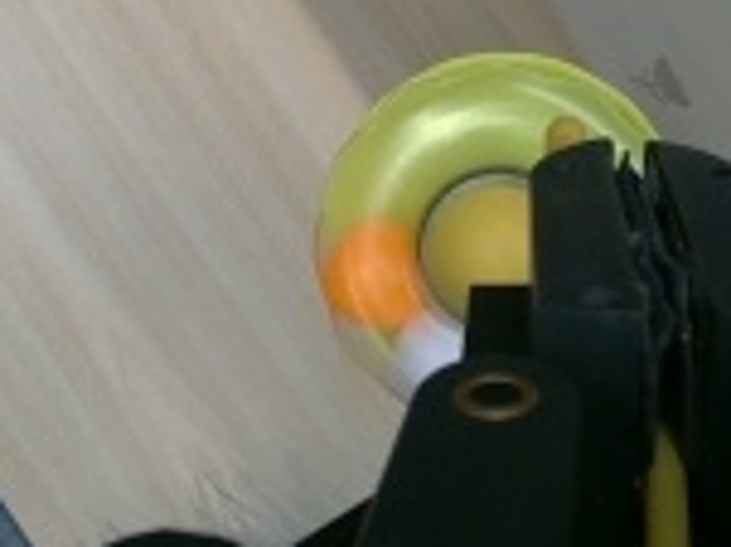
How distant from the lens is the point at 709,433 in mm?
81

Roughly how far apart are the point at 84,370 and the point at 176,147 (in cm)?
8.8

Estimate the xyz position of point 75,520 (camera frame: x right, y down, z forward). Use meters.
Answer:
(-0.102, 0.088, 0.414)

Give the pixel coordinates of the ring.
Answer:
(481,220)

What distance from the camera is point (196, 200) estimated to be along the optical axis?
40.7cm

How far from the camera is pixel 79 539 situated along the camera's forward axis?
0.414 m

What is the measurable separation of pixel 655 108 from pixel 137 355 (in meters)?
0.209

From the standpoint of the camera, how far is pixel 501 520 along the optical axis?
0.063 metres

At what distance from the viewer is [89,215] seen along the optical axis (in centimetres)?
40.7

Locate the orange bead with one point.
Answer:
(375, 278)

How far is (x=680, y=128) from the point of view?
33.6 cm

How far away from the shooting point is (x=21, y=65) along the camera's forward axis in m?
0.405

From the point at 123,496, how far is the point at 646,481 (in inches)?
13.86

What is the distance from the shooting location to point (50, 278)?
409mm

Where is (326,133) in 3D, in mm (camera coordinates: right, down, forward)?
(-13, -54, 405)

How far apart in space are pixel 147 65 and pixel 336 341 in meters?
0.125
